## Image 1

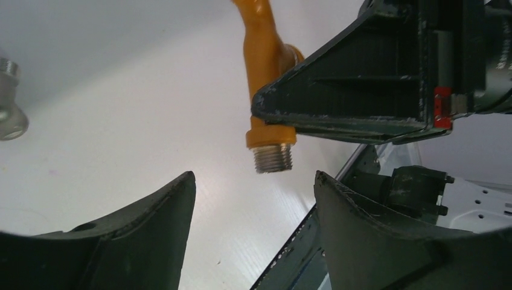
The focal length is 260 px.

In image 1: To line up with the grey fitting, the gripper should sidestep left.
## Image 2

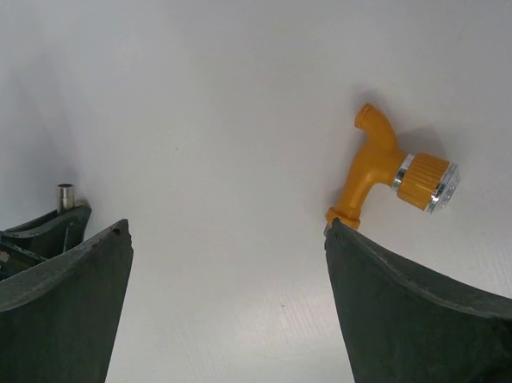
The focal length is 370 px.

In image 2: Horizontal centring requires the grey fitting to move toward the right.
